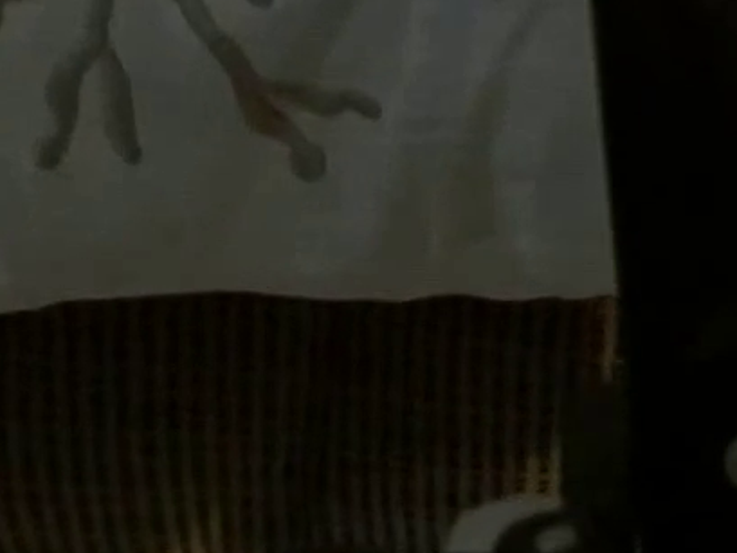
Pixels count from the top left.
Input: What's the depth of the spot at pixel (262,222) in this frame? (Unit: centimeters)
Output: Approx. 23.0 cm.
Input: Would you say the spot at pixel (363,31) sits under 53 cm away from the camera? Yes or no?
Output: Yes.
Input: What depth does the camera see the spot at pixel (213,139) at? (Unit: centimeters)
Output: Approx. 22.3 cm.
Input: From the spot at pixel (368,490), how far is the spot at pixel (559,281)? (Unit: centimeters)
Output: Approx. 8.6 cm.
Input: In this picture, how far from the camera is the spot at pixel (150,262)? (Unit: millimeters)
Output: Approx. 235 mm.
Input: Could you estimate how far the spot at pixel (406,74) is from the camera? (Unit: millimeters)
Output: Approx. 221 mm.
